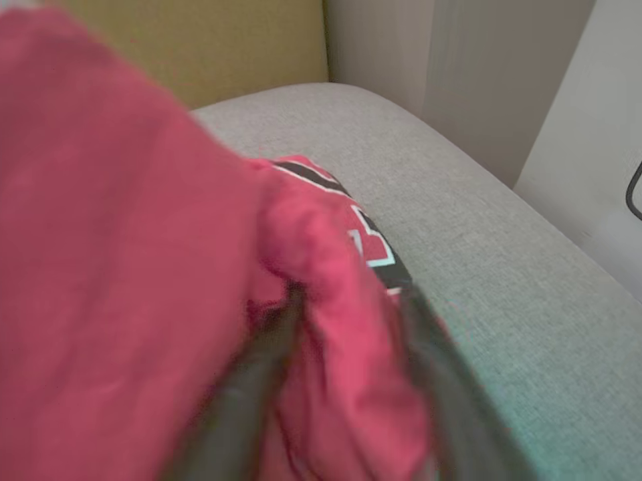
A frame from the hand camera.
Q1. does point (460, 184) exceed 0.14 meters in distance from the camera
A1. Yep.

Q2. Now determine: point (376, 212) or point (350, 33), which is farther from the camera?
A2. Point (350, 33).

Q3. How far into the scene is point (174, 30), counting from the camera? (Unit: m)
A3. 0.330 meters.

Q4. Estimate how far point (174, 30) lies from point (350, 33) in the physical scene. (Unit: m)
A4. 0.185 meters.

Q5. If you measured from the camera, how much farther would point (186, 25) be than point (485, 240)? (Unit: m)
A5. 0.152 meters.

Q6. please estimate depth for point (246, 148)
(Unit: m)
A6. 0.254 meters.

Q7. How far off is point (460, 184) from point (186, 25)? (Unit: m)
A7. 0.298 meters.

